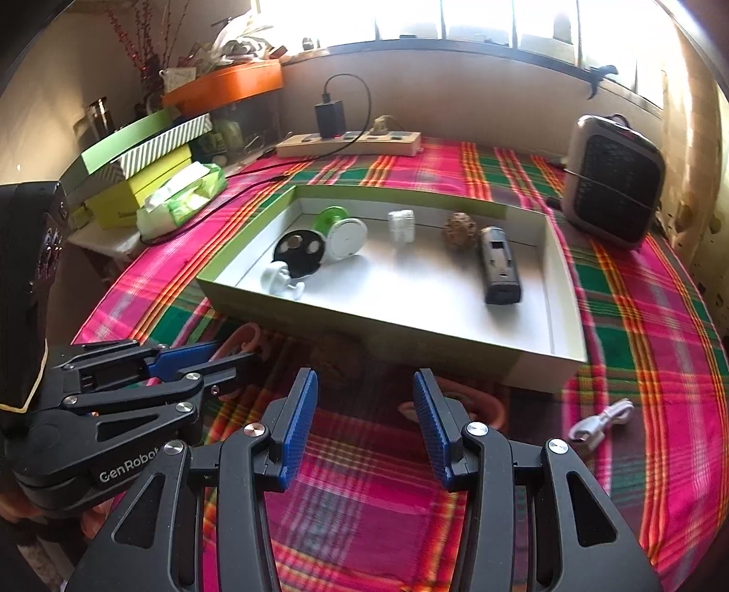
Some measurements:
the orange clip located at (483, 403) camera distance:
119mm
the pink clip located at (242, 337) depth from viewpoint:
162mm
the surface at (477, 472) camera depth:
62mm
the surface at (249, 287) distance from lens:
209mm
